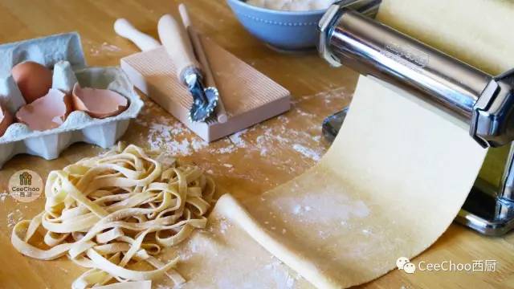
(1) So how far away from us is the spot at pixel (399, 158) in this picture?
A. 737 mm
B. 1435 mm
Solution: A. 737 mm
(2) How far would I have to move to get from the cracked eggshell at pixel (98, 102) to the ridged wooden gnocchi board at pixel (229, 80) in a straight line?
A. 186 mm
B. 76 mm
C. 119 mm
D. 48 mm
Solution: C. 119 mm
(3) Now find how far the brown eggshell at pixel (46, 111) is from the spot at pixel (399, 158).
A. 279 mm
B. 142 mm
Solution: A. 279 mm
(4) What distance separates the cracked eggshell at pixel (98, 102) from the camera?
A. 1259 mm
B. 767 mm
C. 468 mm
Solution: B. 767 mm
